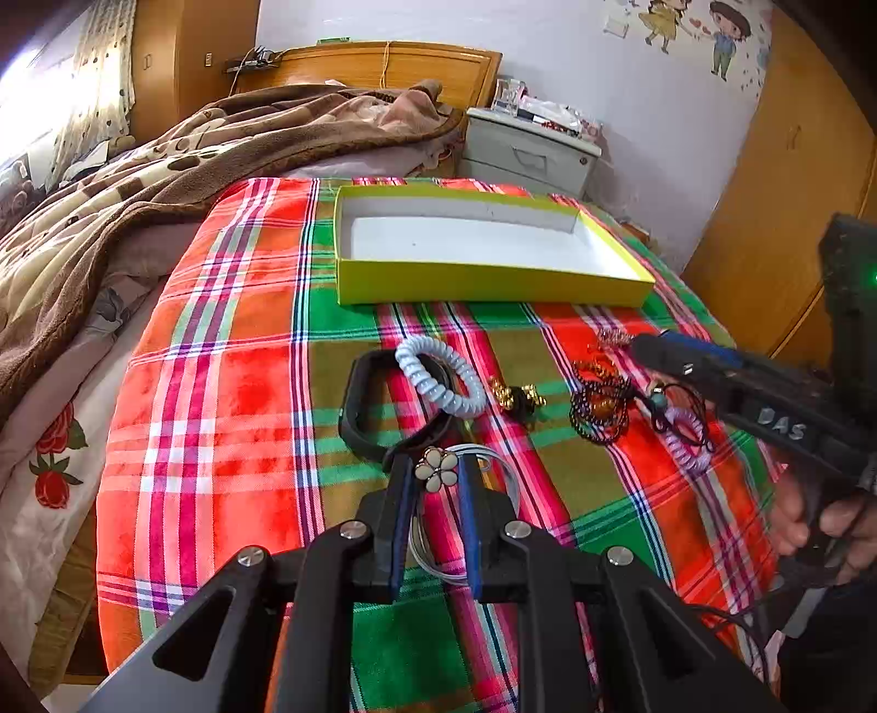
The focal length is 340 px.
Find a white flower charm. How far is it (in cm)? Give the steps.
Pixel: (437, 466)
Edges: (429, 492), (445, 450)
Apparent size = sqrt((445 - 429)^2 + (492 - 450)^2) = 45 px
Actual size: about 1.6 cm
Depth = focal length * actual size / apparent size = 340 * 1.6 / 45 = 12.1 cm
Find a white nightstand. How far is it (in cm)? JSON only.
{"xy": [507, 150], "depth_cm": 79.2}
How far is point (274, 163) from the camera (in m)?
0.43
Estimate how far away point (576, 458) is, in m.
0.17
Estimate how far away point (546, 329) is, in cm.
22.3
